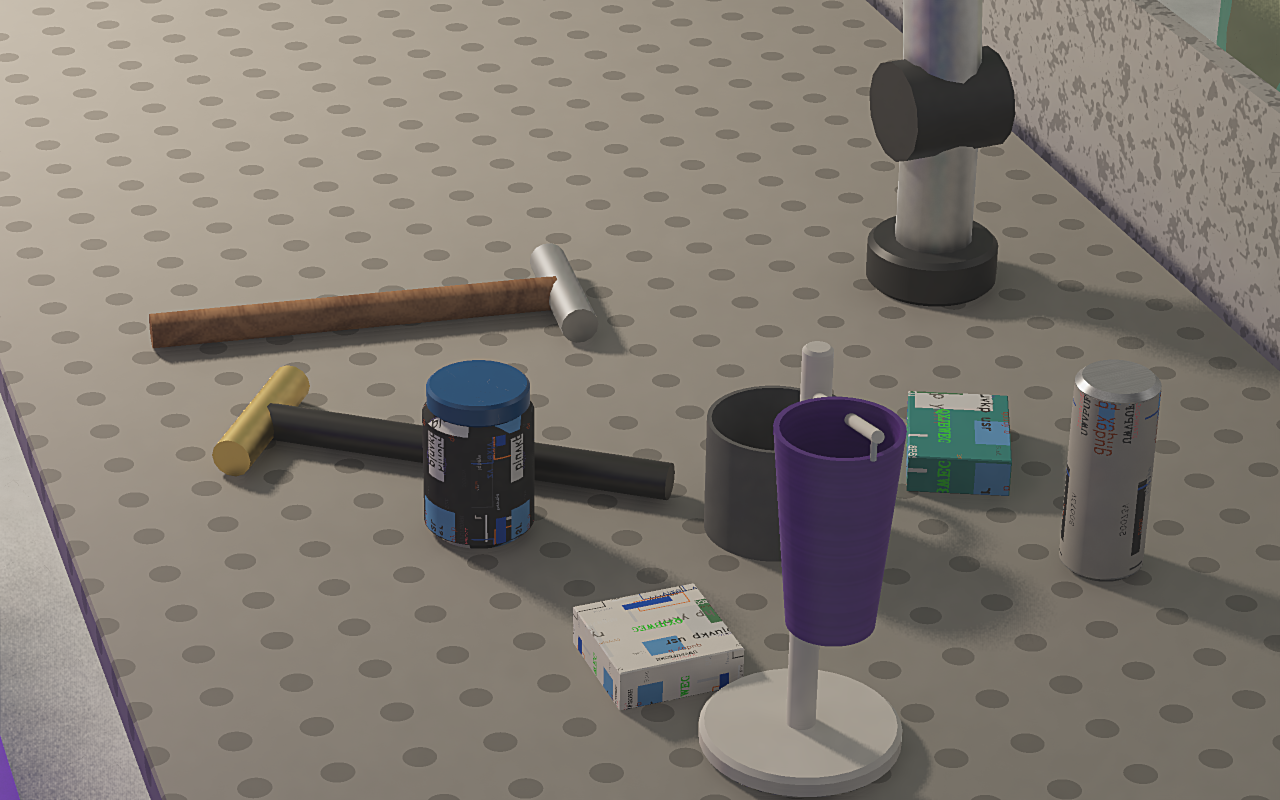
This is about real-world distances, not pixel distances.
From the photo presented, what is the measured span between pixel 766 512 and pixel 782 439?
415 mm

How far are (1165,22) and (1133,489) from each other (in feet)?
2.077

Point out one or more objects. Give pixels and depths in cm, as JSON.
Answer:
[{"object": "hammer", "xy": [406, 442], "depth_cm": 210.7}, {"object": "can", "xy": [1109, 469], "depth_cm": 195.9}]

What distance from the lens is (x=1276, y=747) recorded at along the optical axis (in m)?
1.845

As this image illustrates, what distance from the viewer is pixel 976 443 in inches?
82.72

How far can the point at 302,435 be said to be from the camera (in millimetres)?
2125

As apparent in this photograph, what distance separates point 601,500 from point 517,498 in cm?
8.6

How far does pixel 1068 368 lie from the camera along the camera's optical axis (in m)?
2.254

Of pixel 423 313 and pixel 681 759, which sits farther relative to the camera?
pixel 423 313

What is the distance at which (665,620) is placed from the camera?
1905 millimetres

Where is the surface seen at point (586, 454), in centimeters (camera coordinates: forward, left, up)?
(208.3, 3.5, -3.6)

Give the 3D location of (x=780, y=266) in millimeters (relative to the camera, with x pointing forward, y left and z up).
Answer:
(2391, -105, 100)

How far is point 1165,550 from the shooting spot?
6.682ft

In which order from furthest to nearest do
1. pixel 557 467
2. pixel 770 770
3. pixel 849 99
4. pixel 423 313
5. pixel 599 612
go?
pixel 849 99
pixel 423 313
pixel 557 467
pixel 599 612
pixel 770 770

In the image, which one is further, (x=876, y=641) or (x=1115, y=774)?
(x=876, y=641)

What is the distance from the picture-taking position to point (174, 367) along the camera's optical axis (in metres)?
2.235

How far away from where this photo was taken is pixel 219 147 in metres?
2.566

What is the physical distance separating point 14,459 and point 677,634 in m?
2.169
